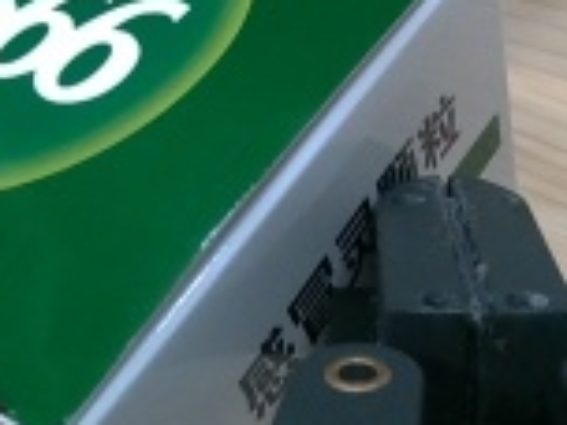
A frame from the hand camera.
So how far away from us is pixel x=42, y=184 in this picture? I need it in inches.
3.2 in.
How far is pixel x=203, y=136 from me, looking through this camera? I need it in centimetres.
8.1 cm.
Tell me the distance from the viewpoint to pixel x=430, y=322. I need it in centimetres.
7.2 cm.
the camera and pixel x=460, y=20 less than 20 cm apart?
Yes.
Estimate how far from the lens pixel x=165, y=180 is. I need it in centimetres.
7.8 cm.
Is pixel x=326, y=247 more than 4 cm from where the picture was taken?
Yes.
